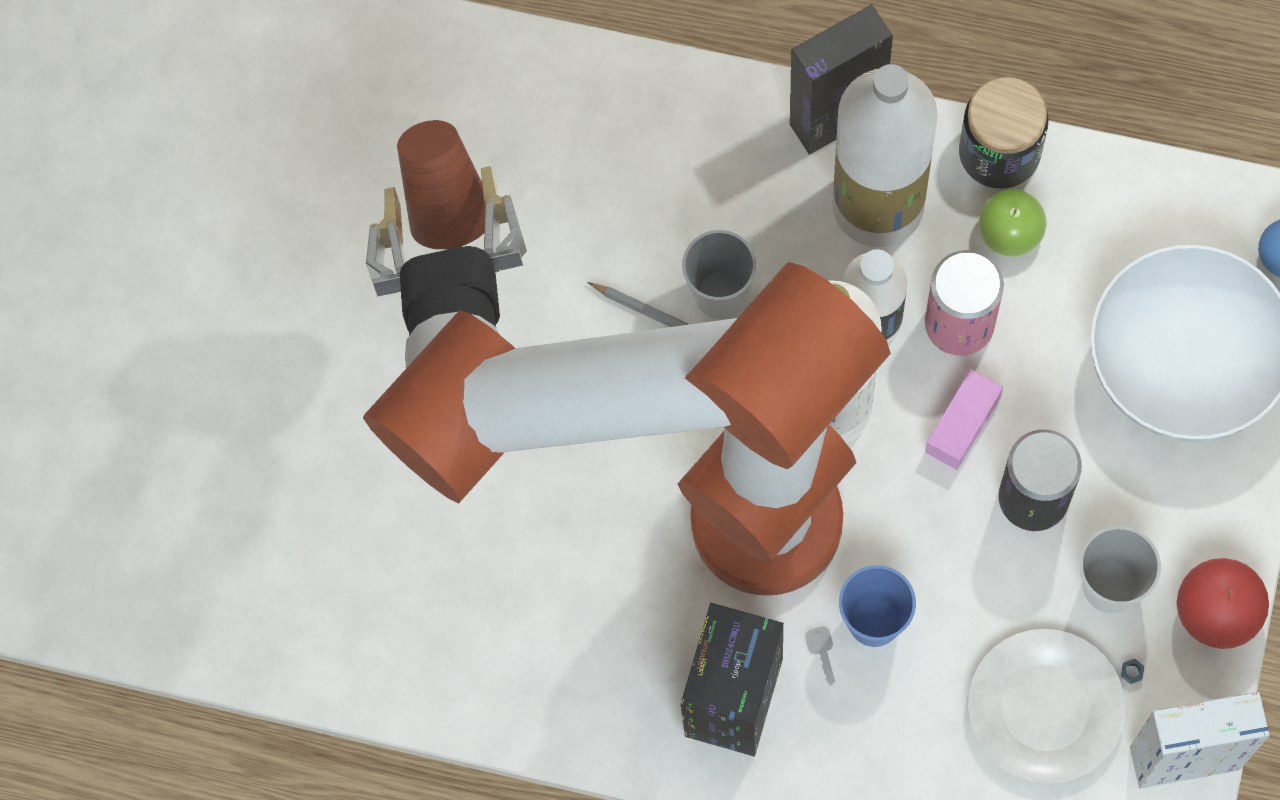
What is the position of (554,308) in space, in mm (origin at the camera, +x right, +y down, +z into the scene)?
(-81, -87, 2964)

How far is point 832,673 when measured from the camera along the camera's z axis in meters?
2.852

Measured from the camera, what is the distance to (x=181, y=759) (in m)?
3.718

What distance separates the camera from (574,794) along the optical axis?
3688 mm

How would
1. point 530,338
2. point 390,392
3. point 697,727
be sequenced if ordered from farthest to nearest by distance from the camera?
point 530,338 → point 697,727 → point 390,392

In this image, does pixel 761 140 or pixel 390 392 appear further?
pixel 761 140

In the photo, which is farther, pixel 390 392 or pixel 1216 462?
pixel 1216 462

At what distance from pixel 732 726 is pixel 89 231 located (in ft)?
2.659

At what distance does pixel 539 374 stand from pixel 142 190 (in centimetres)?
71.7

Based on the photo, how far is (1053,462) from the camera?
2777 mm

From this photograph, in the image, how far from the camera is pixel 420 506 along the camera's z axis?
291.4 centimetres

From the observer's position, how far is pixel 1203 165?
2.980 m

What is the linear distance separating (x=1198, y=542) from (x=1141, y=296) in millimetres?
237

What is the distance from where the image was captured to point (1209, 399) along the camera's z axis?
2908 mm

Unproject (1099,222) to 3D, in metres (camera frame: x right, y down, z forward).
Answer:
(0.438, -0.169, 2.967)

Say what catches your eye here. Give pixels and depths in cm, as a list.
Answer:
- nut (1137, 666): 283.9 cm
- pencil (638, 306): 295.1 cm

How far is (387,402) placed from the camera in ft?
8.209

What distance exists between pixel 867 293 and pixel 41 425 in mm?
794
